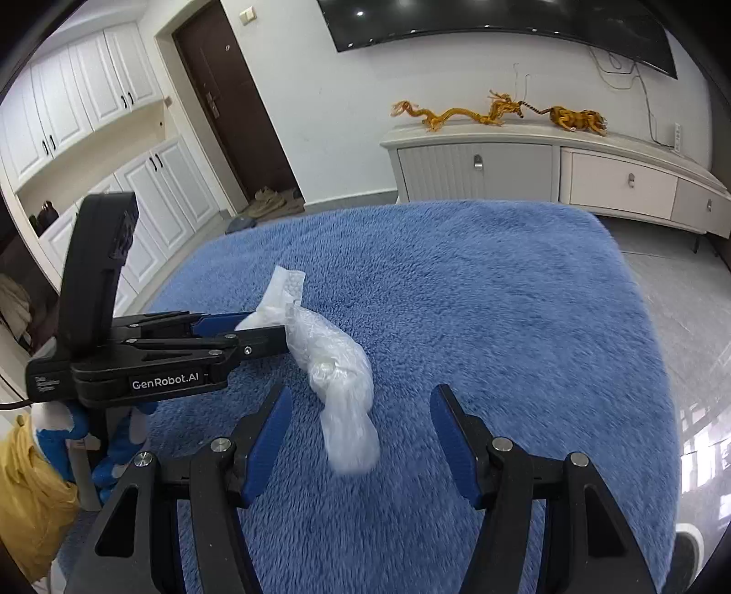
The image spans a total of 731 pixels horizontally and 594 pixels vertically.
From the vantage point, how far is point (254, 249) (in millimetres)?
334

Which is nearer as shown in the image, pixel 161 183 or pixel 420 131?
pixel 420 131

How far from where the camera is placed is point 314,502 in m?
0.12

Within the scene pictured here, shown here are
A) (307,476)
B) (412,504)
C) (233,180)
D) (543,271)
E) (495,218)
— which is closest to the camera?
(412,504)

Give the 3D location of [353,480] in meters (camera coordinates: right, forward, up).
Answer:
(-0.004, 0.124, -0.081)

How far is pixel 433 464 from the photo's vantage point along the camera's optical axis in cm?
11.9

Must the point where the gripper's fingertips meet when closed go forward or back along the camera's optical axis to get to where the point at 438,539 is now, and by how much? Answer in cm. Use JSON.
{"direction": "back", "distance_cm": 3.6}

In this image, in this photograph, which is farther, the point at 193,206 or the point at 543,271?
the point at 193,206

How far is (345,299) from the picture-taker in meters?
0.22

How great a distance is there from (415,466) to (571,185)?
3.592 feet

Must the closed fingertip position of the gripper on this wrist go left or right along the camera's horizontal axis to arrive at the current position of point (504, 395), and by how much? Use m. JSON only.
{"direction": "right", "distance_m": 0.074}

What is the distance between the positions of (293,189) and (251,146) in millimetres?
545

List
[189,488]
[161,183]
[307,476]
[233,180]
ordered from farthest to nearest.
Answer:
[233,180] → [161,183] → [307,476] → [189,488]

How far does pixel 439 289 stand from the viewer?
0.639 feet

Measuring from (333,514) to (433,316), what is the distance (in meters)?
0.13

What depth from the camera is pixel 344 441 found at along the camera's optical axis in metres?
0.12

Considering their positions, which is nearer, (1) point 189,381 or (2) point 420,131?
(1) point 189,381

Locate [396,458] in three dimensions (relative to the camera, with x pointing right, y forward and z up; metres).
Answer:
(0.017, 0.127, -0.069)

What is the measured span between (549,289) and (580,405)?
8.6 cm

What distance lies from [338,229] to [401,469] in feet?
0.81

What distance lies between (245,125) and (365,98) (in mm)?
1302

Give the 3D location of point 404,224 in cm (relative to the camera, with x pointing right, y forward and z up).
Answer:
(4.2, 26.3, 9.2)

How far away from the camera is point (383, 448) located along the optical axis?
132 mm

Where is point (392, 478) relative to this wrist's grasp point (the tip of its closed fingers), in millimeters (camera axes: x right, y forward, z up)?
(14, -9, -41)

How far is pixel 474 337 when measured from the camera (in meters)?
0.16

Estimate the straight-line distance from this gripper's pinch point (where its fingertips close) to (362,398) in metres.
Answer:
0.002

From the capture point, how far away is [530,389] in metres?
0.13
